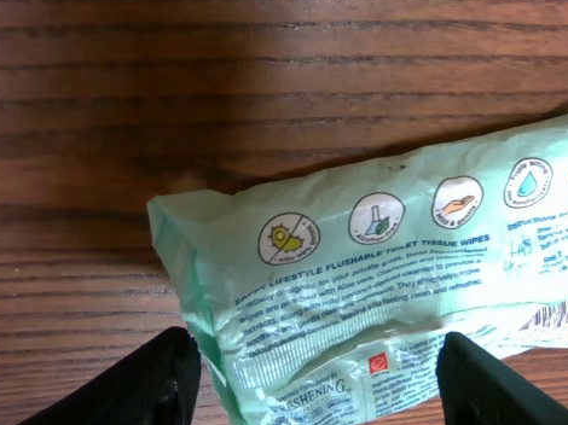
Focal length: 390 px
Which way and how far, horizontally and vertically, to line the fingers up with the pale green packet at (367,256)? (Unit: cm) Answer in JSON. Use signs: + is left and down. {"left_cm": -1.3, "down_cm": -2.4}
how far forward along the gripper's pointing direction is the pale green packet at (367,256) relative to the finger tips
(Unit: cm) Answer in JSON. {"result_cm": 0.5}
